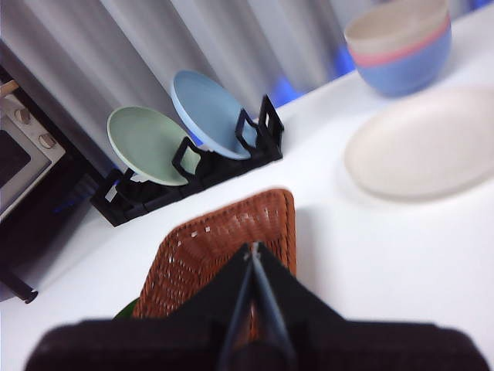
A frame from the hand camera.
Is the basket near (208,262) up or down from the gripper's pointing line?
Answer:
down
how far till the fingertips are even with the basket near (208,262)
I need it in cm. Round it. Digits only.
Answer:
30
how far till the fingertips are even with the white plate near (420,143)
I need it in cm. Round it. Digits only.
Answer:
34
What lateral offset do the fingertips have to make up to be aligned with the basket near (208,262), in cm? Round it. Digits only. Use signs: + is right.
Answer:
-6
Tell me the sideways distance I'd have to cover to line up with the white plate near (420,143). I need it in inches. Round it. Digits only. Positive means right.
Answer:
9
